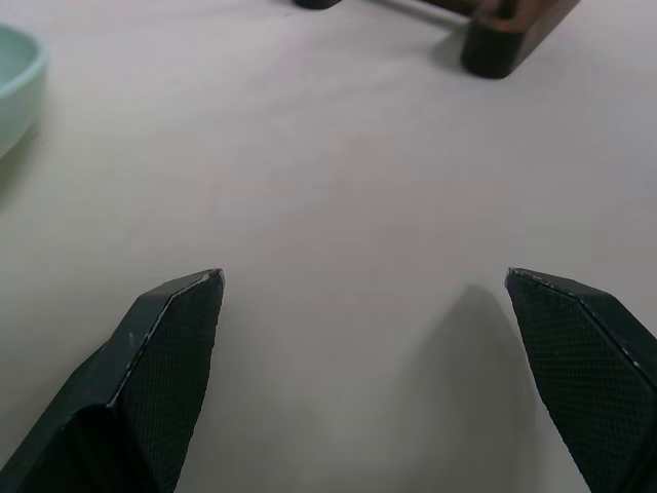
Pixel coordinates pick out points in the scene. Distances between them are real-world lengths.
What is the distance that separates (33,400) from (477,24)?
0.192 metres

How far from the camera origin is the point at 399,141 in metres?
0.147

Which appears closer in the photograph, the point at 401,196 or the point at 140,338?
the point at 140,338

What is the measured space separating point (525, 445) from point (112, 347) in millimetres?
84

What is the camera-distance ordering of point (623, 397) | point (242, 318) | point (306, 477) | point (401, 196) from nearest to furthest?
1. point (623, 397)
2. point (306, 477)
3. point (242, 318)
4. point (401, 196)

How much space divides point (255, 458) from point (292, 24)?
0.633 ft

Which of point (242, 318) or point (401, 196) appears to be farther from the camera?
point (401, 196)

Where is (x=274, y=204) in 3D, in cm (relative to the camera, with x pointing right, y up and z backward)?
(-1.7, 1.4, -12.6)

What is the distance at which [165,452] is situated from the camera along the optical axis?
2.62 inches

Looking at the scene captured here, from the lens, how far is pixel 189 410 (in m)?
0.077

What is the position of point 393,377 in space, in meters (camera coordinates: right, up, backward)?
(0.015, -0.030, -0.095)

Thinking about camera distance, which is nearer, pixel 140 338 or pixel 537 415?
pixel 140 338

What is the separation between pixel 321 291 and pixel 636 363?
2.69 inches

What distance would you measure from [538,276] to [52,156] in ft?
0.489

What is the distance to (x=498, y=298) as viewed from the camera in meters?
0.108

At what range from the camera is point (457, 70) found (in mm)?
178

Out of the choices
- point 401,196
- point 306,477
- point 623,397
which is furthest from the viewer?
point 401,196

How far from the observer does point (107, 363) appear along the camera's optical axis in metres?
0.061

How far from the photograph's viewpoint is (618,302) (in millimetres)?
72

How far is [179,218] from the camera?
121 millimetres

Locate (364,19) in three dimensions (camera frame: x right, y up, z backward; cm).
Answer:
(1.8, 11.7, -20.4)

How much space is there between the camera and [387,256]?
0.116 m
